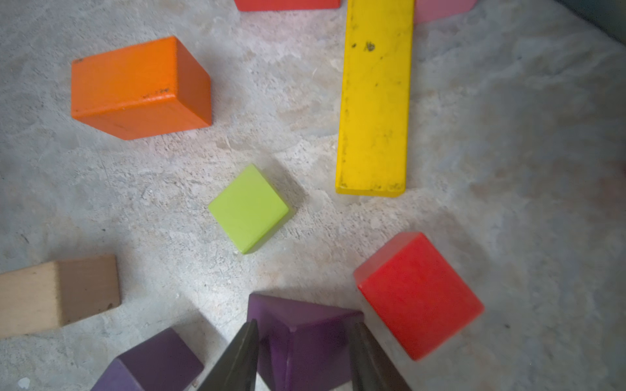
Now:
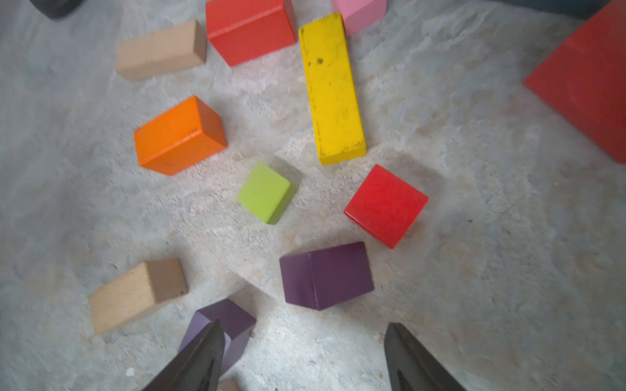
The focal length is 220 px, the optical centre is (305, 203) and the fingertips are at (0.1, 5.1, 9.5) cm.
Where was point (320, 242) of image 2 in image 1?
[309, 293]
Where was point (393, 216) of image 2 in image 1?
[427, 318]
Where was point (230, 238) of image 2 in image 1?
[191, 250]
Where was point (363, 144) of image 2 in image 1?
[401, 188]
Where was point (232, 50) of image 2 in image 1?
out of view
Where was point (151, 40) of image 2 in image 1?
out of view
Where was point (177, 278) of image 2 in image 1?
[108, 284]
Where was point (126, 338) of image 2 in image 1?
[26, 338]
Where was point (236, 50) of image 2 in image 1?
out of view
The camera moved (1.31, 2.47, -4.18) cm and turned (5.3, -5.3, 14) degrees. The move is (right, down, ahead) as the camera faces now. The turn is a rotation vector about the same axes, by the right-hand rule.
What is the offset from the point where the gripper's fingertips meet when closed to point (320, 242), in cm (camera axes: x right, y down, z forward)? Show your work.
In image 1: (309, 293)
Lens distortion: small
Corrected for the turn = (309, 293) rotated by (-5.3, 5.3, -14) degrees = (355, 312)
Disparity in y = 312 - 242 = 70 px
Pixels from centre = 312 - 203 = 109 px
Depth = (focal length · move down - pixels from centre · move ahead) / disparity = (220 · 2.47 - 109 · (-4.18)) / 70 = (543.4 - (-455.62)) / 70 = 999.02 / 70 = 14.3 cm
Right of the camera = (x - centre x) · depth / focal length = (320 - 305) · 14.3 / 220 = 1.0 cm
Down from the camera = (y - centre y) · depth / focal length = (242 - 203) · 14.3 / 220 = 2.5 cm
Offset = (right, down, depth) - fingertips = (1.0, 2.5, 14.3) - (0.1, 5.1, 9.5) = (0.9, -2.6, 4.8) cm
Is that point where the fingertips would close? no
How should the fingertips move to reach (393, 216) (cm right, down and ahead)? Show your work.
In image 1: (427, 318)
Lens distortion: small
Corrected for the turn = (427, 318) rotated by (-5.3, 5.3, -14) degrees = (493, 314)
Disparity in x = 493 - 393 = 100 px
Pixels from centre = 493 - 305 = 188 px
Depth = (focal length · move right - pixels from centre · move ahead) / disparity = (220 · 1.31 - 188 · (-4.18)) / 100 = (288.2 - (-785.84)) / 100 = 1074.04 / 100 = 10.7 cm
Right of the camera = (x - centre x) · depth / focal length = (393 - 305) · 10.7 / 220 = 4.3 cm
Down from the camera = (y - centre y) · depth / focal length = (216 - 203) · 10.7 / 220 = 0.6 cm
Offset = (right, down, depth) - fingertips = (4.3, 0.6, 10.7) - (0.1, 5.1, 9.5) = (4.2, -4.5, 1.2) cm
Is that point where the fingertips would close? no
